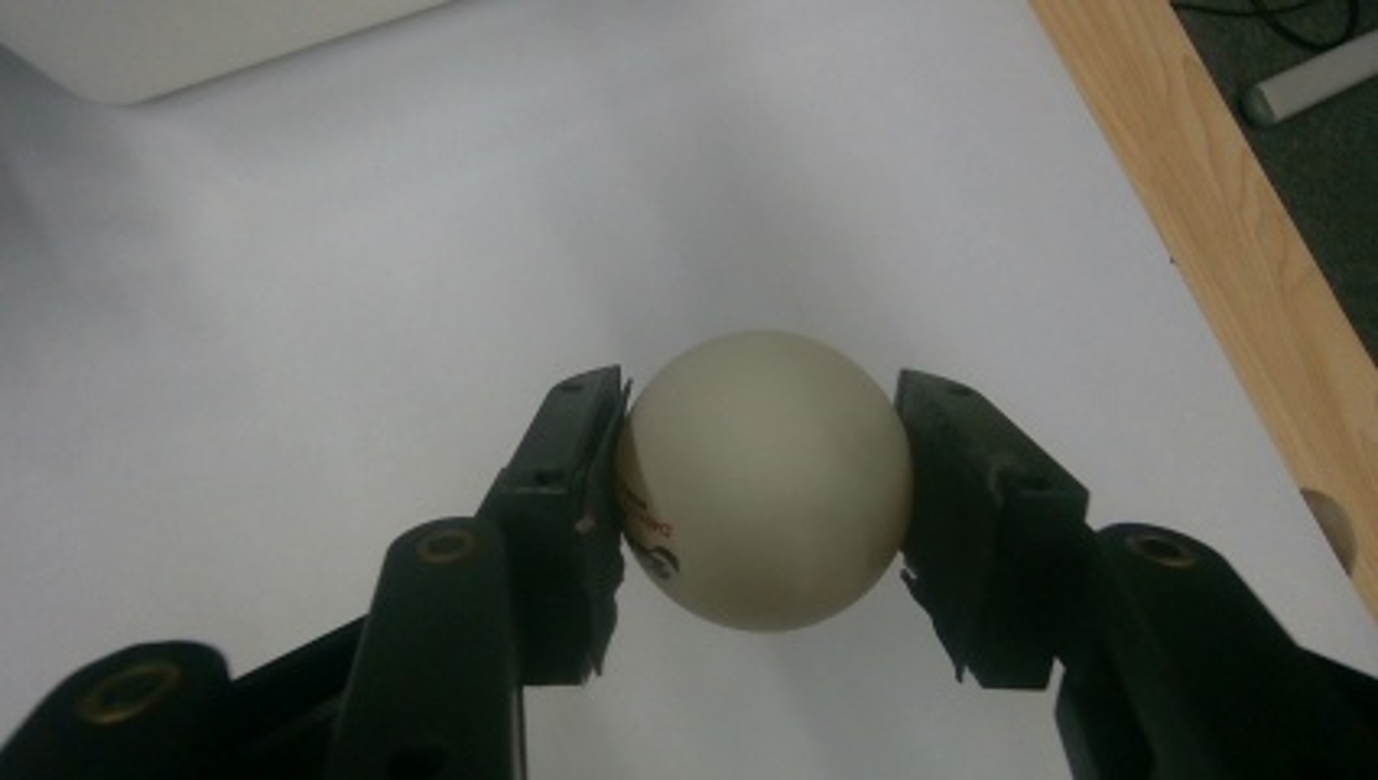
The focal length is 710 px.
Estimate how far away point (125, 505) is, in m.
0.228
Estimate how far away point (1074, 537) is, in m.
0.071
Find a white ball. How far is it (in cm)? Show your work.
Pixel: (762, 446)
Edges: (765, 333), (765, 628)
Size in pixels = 628 − 333 = 295 px
Actual size ≈ 3.8 cm
Depth = focal length × actual size ÷ size in pixels = 710 × 3.8 ÷ 295 = 9.1 cm
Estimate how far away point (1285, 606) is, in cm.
30.5
